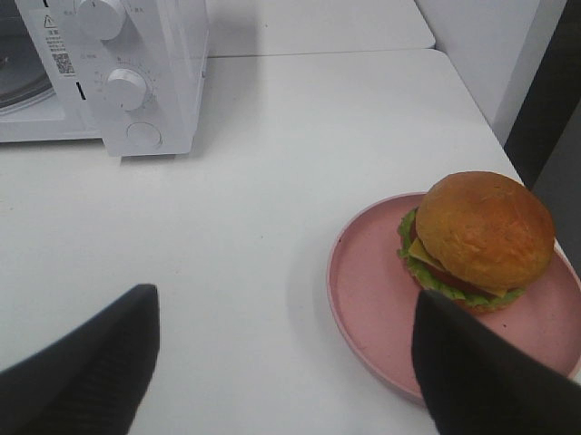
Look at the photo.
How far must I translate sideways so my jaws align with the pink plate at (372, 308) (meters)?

0.075 m to the right, approximately.

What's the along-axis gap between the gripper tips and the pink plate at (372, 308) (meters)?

The pink plate at (372, 308): 0.230 m.

